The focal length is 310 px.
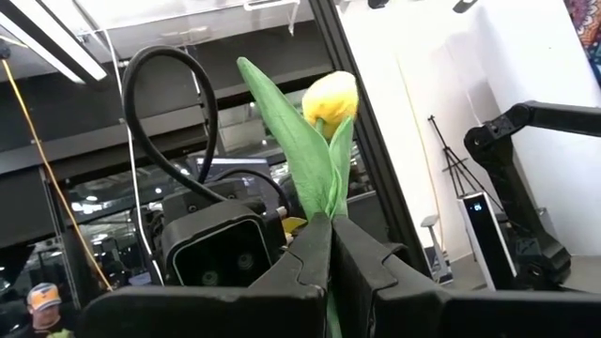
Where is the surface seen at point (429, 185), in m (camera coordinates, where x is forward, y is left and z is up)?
(3.227, -1.344, -0.141)

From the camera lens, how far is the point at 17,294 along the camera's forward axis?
271.1 centimetres

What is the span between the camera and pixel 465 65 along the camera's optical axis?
3.10 meters

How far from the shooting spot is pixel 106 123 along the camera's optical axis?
9.232ft

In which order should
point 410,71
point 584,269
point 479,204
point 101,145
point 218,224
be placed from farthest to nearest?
point 410,71 > point 101,145 > point 584,269 > point 479,204 > point 218,224

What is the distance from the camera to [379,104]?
3.22m

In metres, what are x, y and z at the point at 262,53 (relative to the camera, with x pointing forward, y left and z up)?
(3.180, 0.426, 1.238)

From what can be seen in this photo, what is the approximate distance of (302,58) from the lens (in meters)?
3.23

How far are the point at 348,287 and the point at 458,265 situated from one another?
3.51 metres

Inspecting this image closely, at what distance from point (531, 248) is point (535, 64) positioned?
8.465 ft

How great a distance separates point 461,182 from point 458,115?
28.70 inches

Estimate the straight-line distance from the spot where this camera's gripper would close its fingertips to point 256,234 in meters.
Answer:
0.06

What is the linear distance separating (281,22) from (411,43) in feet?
4.57

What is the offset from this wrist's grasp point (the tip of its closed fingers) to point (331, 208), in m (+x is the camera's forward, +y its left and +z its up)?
(0.003, 0.000, 0.005)

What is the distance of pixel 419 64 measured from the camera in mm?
3192

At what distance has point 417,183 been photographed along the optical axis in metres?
3.24

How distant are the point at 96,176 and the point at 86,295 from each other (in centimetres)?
109.4

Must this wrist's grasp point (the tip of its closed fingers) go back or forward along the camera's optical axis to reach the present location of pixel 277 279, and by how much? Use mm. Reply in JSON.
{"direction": "back", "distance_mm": 49}

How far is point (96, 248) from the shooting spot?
2971mm

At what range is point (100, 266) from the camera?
9.673ft

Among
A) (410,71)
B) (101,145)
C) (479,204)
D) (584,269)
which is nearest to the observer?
(479,204)

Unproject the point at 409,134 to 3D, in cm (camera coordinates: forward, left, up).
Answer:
(329.1, -115.5, 40.6)

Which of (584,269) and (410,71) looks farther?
(410,71)

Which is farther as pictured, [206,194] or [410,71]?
[410,71]

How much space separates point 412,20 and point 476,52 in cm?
70.1

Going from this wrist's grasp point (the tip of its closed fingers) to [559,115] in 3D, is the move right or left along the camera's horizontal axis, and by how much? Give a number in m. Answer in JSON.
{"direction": "right", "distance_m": 0.382}

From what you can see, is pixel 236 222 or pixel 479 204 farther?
pixel 479 204
